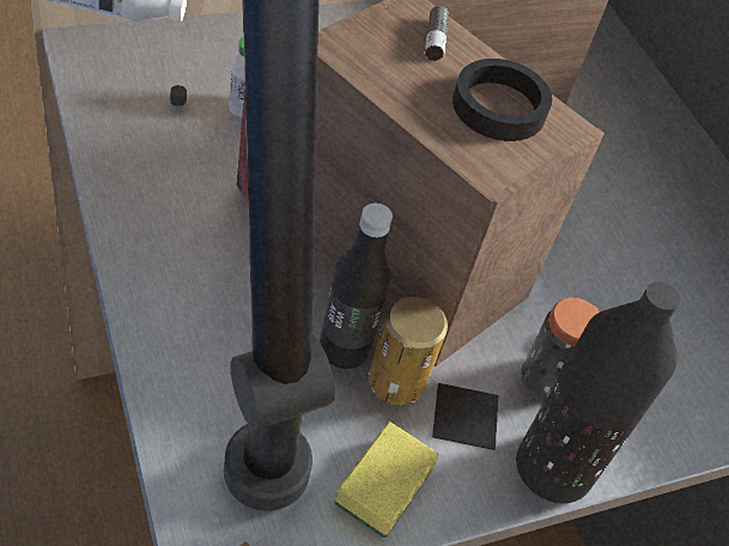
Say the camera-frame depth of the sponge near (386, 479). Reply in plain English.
I'd estimate 1018 millimeters.
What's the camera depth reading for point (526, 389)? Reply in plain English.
The depth is 1157 millimeters.
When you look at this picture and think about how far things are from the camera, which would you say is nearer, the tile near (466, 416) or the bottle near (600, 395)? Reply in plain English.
The bottle is closer.
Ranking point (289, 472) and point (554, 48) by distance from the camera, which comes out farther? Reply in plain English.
Point (554, 48) is further.
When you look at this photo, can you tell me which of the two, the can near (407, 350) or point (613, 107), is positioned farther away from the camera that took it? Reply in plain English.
Point (613, 107) sits farther back.
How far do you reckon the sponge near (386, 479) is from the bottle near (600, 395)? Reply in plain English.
Roughly 239 millimeters.
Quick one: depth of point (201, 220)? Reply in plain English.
I'd estimate 1239 millimeters.
